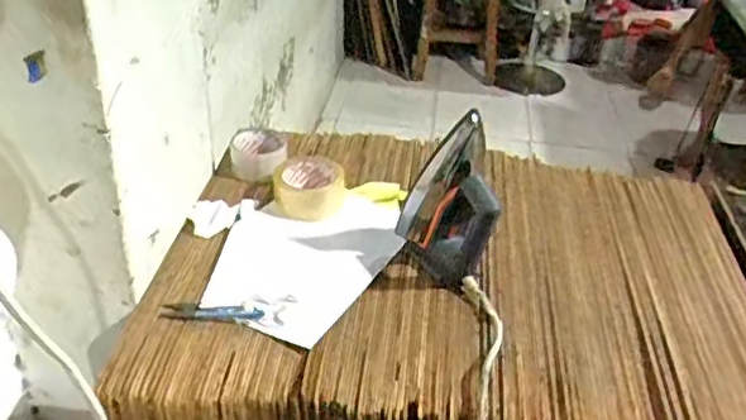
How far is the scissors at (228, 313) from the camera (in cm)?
82.7
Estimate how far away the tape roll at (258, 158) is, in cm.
108.7
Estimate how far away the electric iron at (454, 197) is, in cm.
88.8
